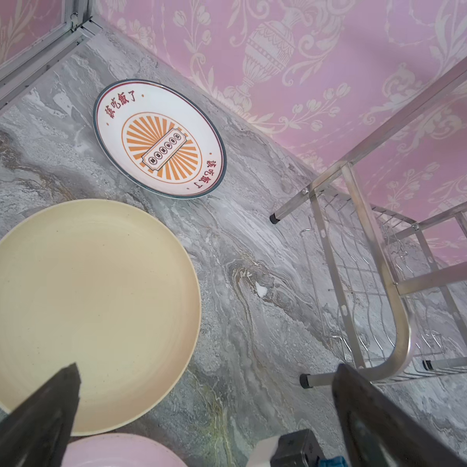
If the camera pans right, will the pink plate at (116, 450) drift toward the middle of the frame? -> no
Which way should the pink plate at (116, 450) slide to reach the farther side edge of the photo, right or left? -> right
